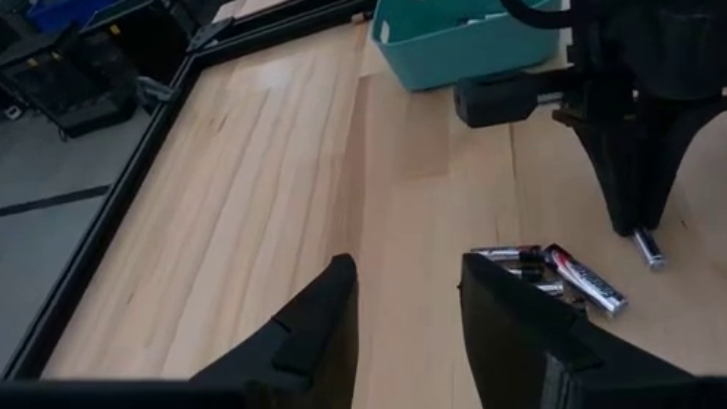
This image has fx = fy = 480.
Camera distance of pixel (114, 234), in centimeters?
47.6 cm or so.

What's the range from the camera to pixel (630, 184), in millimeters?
Maybe 257 mm.

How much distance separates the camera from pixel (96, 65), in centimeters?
Depth: 250.8 cm.

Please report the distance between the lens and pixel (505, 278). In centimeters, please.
The camera is 9.0 cm from pixel (505, 278).

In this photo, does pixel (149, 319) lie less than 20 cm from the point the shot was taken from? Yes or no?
No

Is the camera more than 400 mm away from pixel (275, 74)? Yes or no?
Yes

